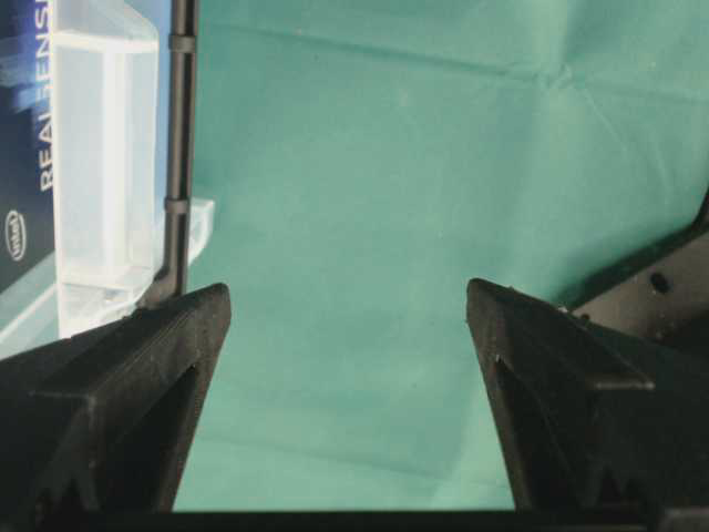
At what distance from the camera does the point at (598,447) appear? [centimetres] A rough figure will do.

10 cm

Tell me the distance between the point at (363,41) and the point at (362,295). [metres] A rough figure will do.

0.13 m

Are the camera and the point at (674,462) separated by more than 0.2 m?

nope

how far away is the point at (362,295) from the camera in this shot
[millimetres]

399 mm

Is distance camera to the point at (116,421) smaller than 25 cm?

yep

